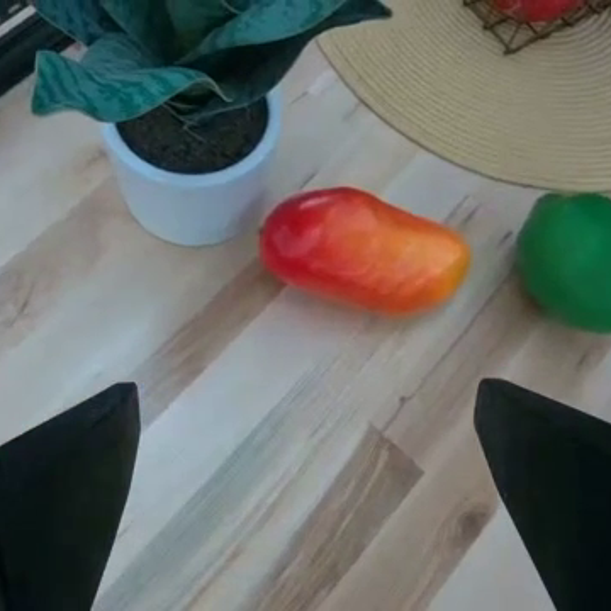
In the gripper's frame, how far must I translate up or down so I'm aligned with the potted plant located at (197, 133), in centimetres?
It's 4.5cm up.
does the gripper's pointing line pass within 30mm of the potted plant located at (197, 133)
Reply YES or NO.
NO
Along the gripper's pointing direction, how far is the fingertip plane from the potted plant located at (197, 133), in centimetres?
20.2cm or so.
